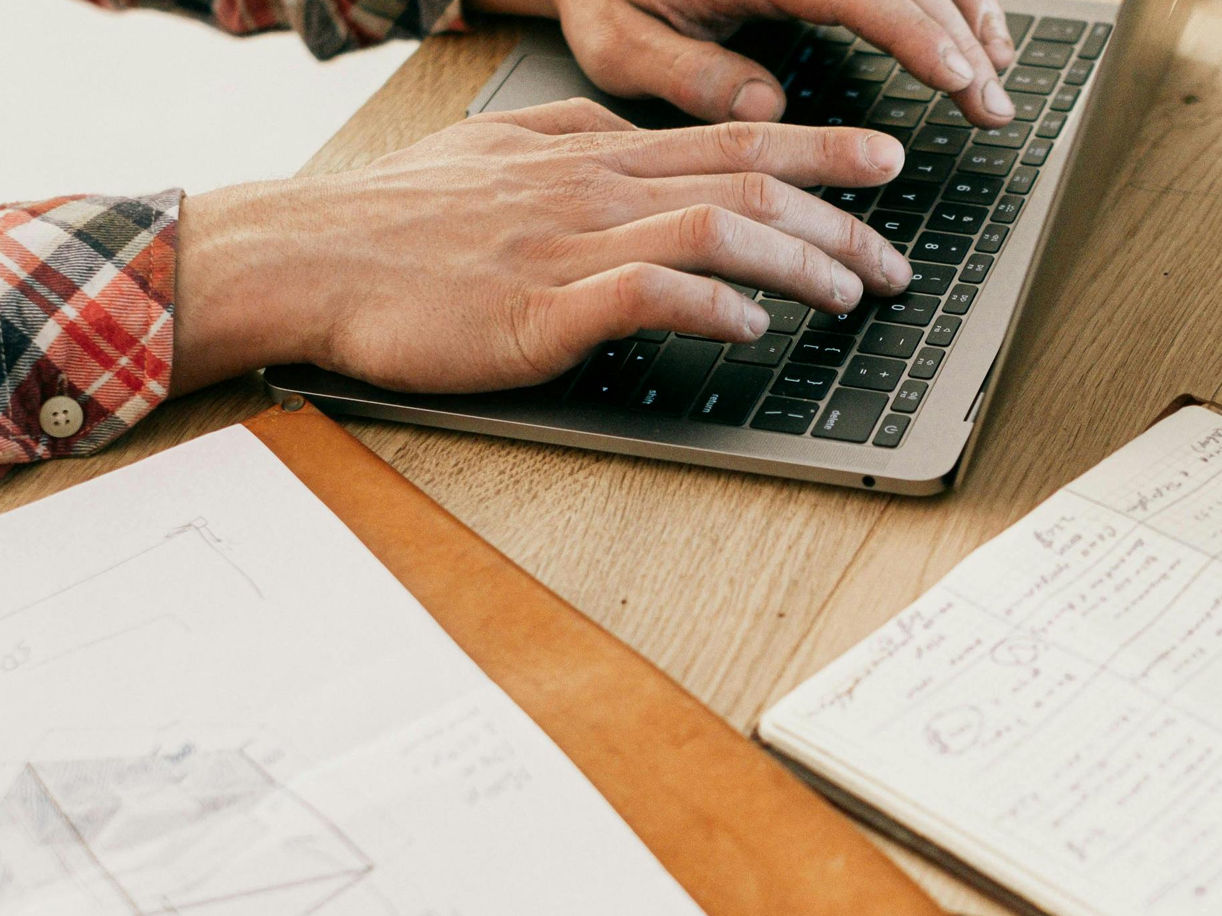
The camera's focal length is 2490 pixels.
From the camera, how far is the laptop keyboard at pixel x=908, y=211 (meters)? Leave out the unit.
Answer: 0.710
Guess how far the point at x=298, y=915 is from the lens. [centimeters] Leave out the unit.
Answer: 53.2
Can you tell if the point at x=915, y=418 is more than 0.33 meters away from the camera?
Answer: yes
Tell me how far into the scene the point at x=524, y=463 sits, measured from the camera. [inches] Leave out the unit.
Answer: 25.7
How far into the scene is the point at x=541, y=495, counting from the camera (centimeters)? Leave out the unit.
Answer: 64.3
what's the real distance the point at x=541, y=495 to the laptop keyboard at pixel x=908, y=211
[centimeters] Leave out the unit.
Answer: 14.3
